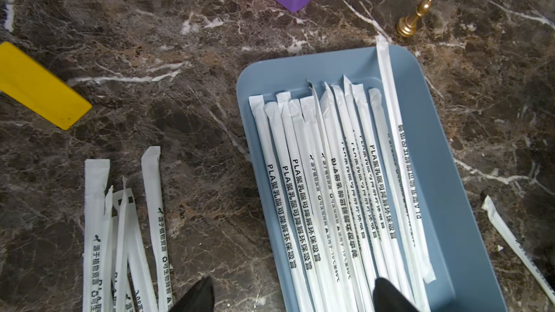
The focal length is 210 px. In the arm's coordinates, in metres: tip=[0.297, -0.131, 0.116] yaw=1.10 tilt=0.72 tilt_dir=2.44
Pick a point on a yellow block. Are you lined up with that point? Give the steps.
Yellow block: at (49, 98)
Spot straight below the gripper: (265, 252)
Gap right in the picture ≈ -0.177 m
Gap up in the picture ≈ 0.116 m
Picture right, in the arm's axes = (cos(yaw), sin(yaw)) = (cos(1.10), sin(1.10)) = (0.454, 0.891)
Picture up, in the arm's axes = (-sin(yaw), cos(yaw)) = (-0.891, 0.454)
Move = gap right × picture right + gap up × picture up = -0.177 × (0.454, 0.891) + 0.116 × (-0.891, 0.454) = (-0.184, -0.105) m
Goal = tip + move = (0.297, -0.131) + (-0.184, -0.105) = (0.113, -0.236) m
Distance to move = √((-0.184)² + (-0.105)²) = 0.212 m
Lined up (within 0.02 m)? 0.212 ≥ 0.02, so no
